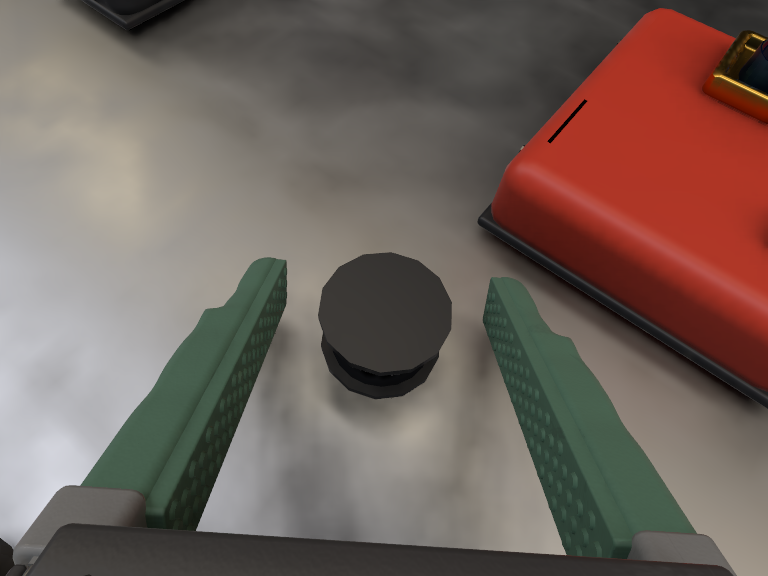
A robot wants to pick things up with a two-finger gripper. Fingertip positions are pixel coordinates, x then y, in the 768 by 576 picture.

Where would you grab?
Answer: [[289, 320], [474, 349]]

